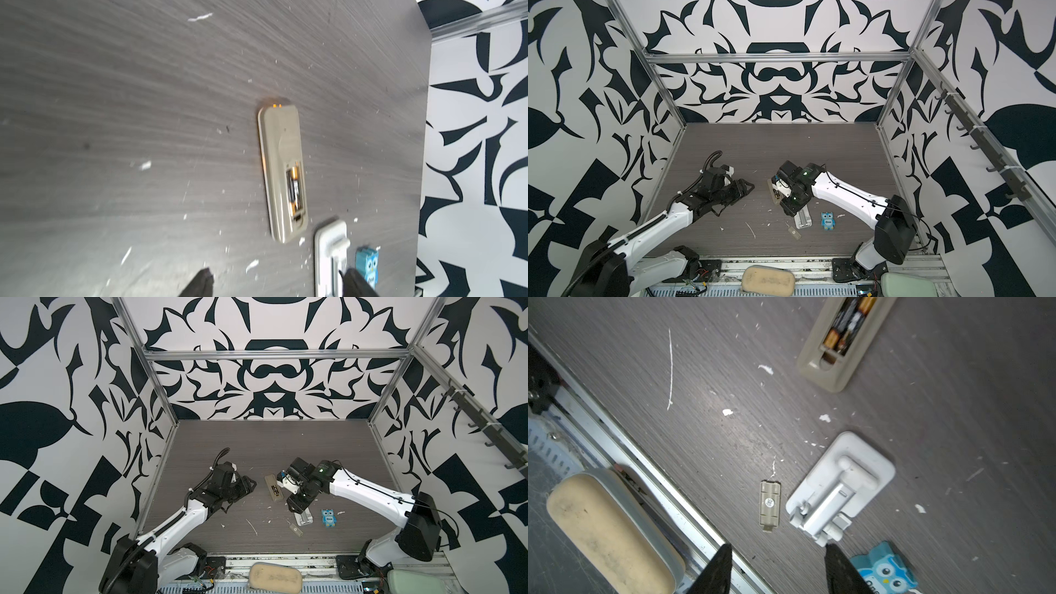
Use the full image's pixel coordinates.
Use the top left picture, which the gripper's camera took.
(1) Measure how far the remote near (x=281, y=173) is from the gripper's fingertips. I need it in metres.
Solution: 0.132
